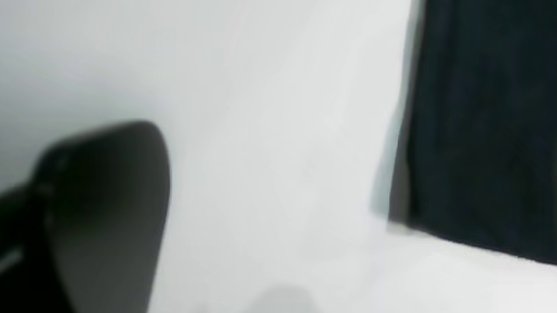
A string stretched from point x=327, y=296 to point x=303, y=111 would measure 2.5 inches.
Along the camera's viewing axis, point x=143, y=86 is 7.8 inches out.
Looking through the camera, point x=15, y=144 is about 7.5 inches away.
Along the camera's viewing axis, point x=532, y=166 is 8.2 inches out.
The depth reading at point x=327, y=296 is 7.5 inches.
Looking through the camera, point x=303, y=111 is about 8.0 inches away.
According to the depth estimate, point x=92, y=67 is 7.8 inches from the camera.
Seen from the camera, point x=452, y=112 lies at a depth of 8.3 inches.
